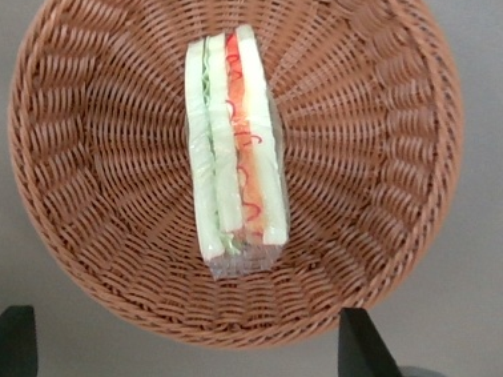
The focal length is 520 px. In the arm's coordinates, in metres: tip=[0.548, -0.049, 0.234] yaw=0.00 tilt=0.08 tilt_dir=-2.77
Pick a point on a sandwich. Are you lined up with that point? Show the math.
Sandwich: at (236, 143)
Going straight down, the gripper lands at: (221, 208)
Error right in the image: about 0.007 m
Error up in the image: about 0.031 m
Image right, in the arm's axes = (cos(yaw), sin(yaw)) = (cos(0.00), sin(0.00)) = (1.000, 0.000)
Image up, in the arm's axes = (-sin(yaw), cos(yaw)) = (0.000, 1.000)
Move = error right * image right + error up * image up = 0.007 * (1.000, 0.000) + 0.031 * (0.000, 1.000) = (0.007, 0.031) m
New position = tip + move = (0.548, -0.049) + (0.007, 0.031) = (0.555, -0.018) m
Length of the move = sqrt(0.007^2 + 0.031^2) = 0.032 m
Lined up (within 0.02 m)? 0.032 >= 0.02, so no
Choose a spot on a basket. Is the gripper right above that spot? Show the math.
Basket: at (87, 143)
Going straight down, the gripper lands at: (221, 208)
Error right in the image: about -0.110 m
Error up in the image: about 0.013 m
Image right, in the arm's axes = (cos(yaw), sin(yaw)) = (cos(0.00), sin(0.00)) = (1.000, 0.000)
Image up, in the arm's axes = (-sin(yaw), cos(yaw)) = (0.000, 1.000)
Move = error right * image right + error up * image up = -0.110 * (1.000, 0.000) + 0.013 * (0.000, 1.000) = (-0.110, 0.013) m
New position = tip + move = (0.548, -0.049) + (-0.110, 0.013) = (0.438, -0.036) m
Length of the move = sqrt((-0.110)^2 + 0.013^2) = 0.111 m
Lined up (within 0.02 m)? 0.111 >= 0.02, so no
